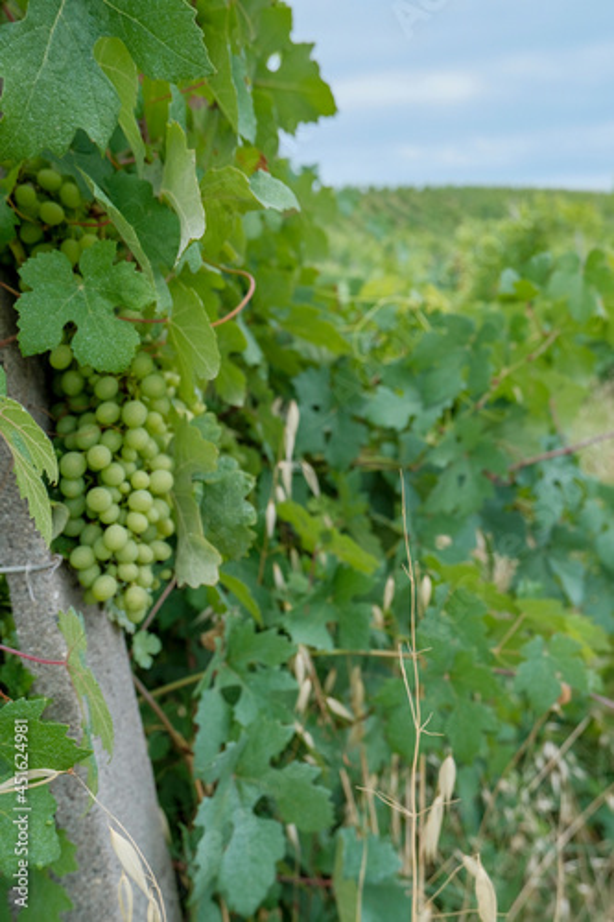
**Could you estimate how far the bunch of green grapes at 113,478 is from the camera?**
634 mm

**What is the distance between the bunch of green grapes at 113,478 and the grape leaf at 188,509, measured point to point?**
65 mm

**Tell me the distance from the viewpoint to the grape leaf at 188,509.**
682 mm

